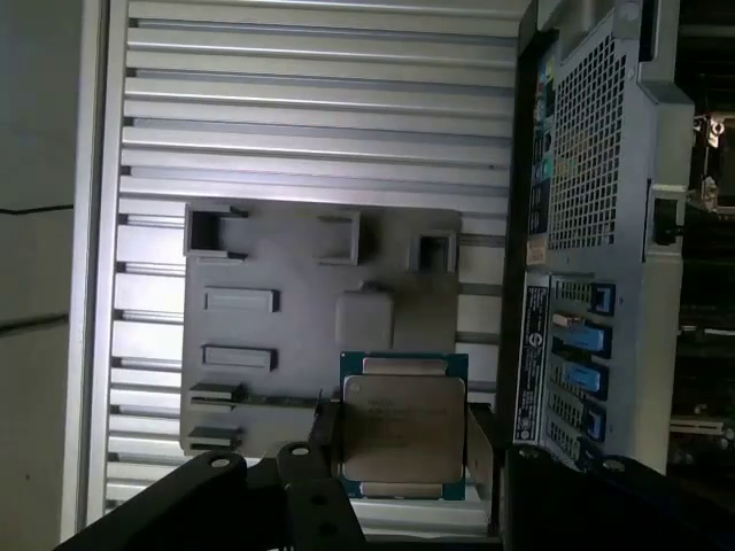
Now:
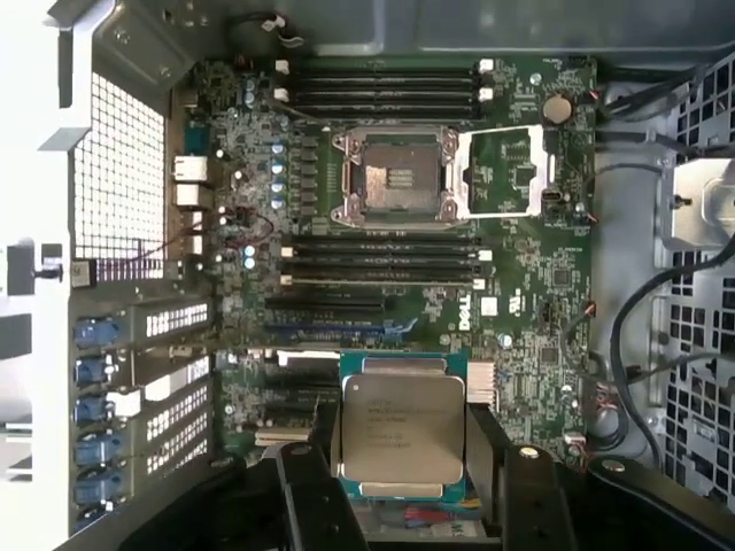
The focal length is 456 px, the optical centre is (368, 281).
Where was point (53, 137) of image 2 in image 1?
[653, 89]
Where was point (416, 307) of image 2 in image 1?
out of view
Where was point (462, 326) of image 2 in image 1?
out of view
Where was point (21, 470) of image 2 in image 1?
hidden
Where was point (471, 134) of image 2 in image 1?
out of view
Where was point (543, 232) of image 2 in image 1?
out of view
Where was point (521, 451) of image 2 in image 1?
on the gripper
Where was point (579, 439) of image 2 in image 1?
out of view
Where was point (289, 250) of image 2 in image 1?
hidden
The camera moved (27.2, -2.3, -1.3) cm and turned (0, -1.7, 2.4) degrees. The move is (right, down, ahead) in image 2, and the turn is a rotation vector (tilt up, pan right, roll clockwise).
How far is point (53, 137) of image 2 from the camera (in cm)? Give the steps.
Same point in image 1: (653, 89)
Lens distortion: small
Without the rotation = (653, 89) rotated by (0, 1.7, -2.4) degrees = (664, 73)
Shift in x = 664 − 53 = 611 px
Pixels from centre = 664 − 368 = 296 px
Depth = (focal length × move right − pixels from centre × move ahead) ÷ shift = (456 × 27.2 − 296 × (-1.3)) ÷ 611 = (12403.2 − (-384.8)) ÷ 611 = 12788 ÷ 611 = 20.9 cm
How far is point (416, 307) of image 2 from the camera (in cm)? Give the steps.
Same point in image 1: out of view, so can't triangulate
Depth ≈ 34.3 cm
